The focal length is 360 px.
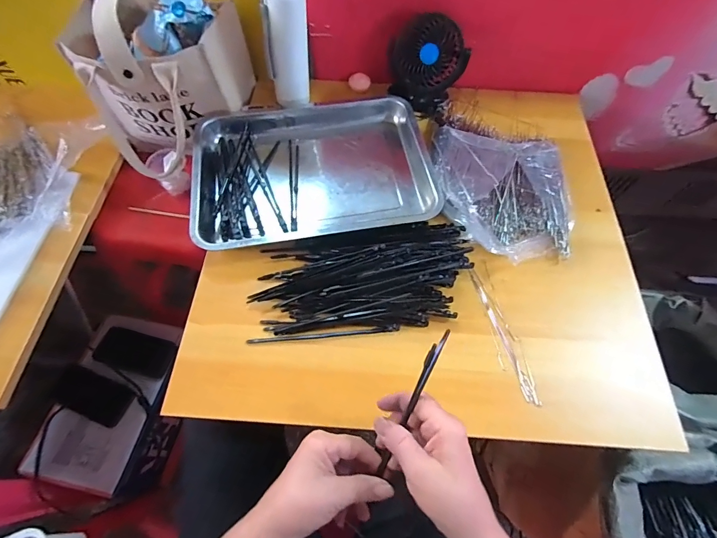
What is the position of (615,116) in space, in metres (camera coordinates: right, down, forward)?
(0.501, -0.298, 0.711)

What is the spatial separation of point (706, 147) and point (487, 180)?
64.1 cm

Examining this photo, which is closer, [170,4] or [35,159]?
[170,4]

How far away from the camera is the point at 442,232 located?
0.512m

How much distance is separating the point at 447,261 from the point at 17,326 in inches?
23.00

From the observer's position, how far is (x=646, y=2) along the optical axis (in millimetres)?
542

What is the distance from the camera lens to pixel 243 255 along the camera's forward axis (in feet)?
1.658

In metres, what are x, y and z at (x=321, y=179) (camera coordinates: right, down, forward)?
(-0.057, -0.141, 0.573)

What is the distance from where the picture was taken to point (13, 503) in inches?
25.33

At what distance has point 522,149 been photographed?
54.6cm

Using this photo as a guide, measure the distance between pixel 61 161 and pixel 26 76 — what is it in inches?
13.62

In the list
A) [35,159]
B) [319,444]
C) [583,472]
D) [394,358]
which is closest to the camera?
[319,444]

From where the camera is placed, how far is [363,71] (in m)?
0.673

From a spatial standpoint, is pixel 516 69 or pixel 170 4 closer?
pixel 170 4

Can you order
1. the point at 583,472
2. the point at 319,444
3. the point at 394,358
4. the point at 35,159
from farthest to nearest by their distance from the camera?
the point at 35,159 > the point at 583,472 > the point at 394,358 > the point at 319,444

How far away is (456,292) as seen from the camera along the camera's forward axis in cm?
48.5

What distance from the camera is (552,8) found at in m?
0.563

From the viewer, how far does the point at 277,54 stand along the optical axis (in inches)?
22.24

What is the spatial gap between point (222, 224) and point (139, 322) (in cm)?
55.3

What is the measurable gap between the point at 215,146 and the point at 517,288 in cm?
50.5

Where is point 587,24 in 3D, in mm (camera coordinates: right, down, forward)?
(357, -381, 568)

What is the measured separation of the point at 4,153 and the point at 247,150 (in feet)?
1.408
